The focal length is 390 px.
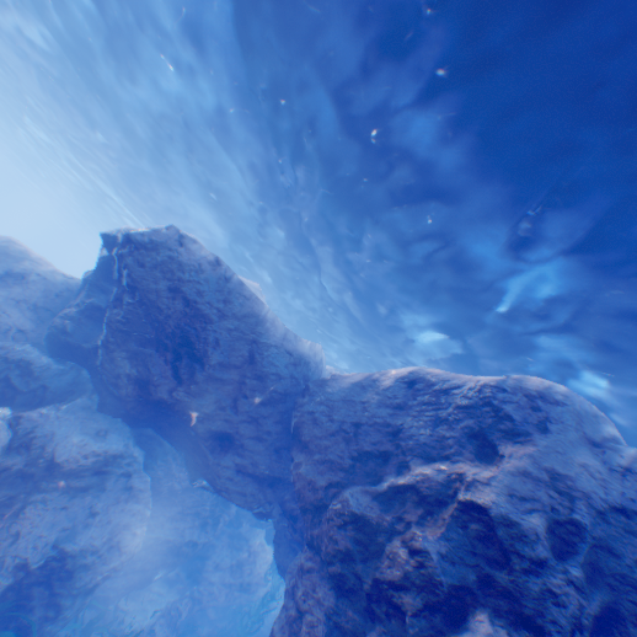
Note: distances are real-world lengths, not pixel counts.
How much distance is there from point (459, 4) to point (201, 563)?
16.0 m

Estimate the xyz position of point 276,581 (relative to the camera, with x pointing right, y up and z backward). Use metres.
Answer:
(-1.67, -10.39, -15.28)

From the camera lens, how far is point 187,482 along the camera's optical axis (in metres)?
10.7

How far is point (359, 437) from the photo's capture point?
718 cm

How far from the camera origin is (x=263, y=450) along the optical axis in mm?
8461

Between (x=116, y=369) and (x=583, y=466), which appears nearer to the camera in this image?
(x=583, y=466)

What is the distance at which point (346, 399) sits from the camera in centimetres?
778

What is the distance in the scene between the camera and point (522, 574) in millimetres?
4424

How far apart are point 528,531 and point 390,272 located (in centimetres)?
872

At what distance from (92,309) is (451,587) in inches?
348

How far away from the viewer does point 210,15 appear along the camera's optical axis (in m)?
9.17

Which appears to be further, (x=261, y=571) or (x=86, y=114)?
(x=86, y=114)

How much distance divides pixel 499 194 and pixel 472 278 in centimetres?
275

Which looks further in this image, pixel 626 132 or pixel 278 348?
pixel 278 348

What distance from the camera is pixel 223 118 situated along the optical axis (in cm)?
1200

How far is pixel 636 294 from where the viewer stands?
24.2 ft

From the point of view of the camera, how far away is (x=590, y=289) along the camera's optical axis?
7.96 metres

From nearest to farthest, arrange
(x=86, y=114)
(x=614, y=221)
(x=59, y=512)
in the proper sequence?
(x=614, y=221) → (x=59, y=512) → (x=86, y=114)

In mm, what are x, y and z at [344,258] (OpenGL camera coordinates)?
(913, 2025, -13582)

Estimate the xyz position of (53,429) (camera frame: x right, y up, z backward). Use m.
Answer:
(-5.05, -2.14, -7.50)

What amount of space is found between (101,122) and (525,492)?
72.8ft

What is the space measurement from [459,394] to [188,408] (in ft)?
17.2

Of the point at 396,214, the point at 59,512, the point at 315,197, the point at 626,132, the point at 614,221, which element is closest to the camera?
the point at 626,132
